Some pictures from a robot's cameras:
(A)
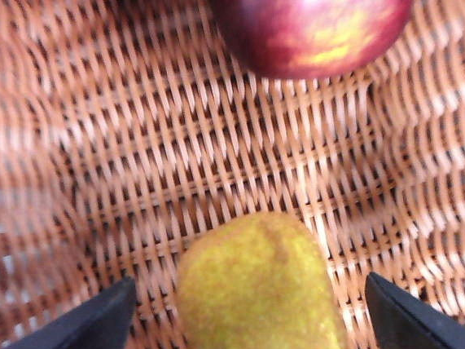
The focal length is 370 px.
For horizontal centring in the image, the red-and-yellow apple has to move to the left.
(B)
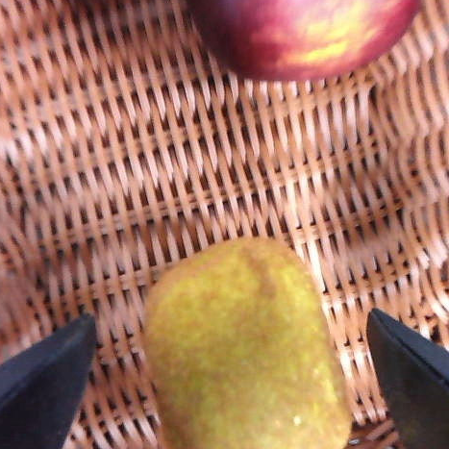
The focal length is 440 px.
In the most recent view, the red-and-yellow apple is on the right.
